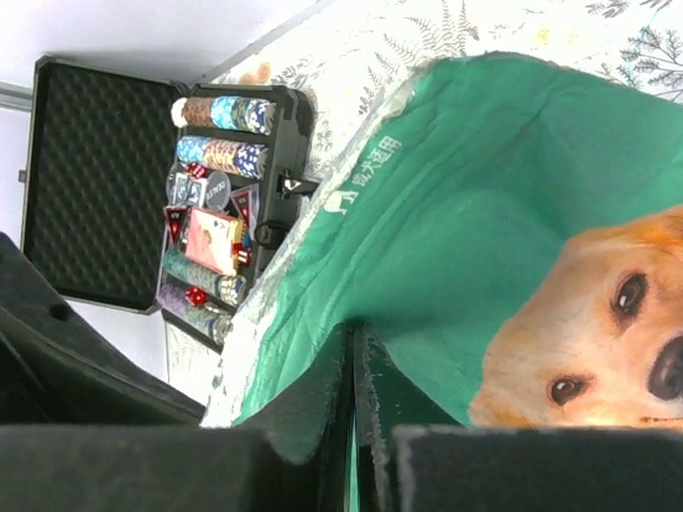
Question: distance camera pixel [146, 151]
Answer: 0.76 m

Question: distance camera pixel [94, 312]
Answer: 0.88 m

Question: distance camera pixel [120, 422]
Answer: 0.17 m

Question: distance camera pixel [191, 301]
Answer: 0.70 m

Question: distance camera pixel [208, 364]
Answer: 0.79 m

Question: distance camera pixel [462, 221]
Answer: 0.12 m

